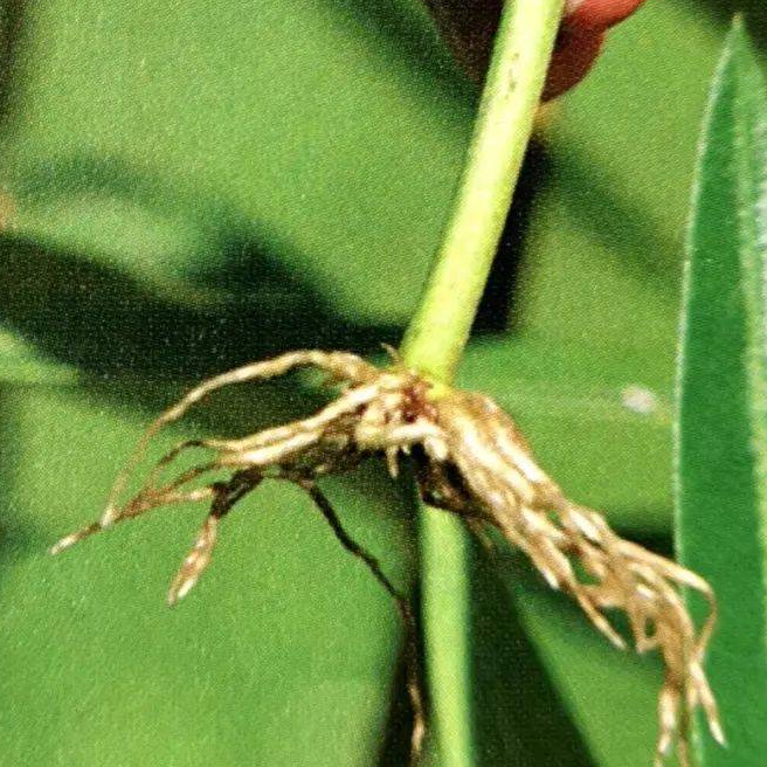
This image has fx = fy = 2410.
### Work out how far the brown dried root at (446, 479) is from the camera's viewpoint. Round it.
approximately 19 cm

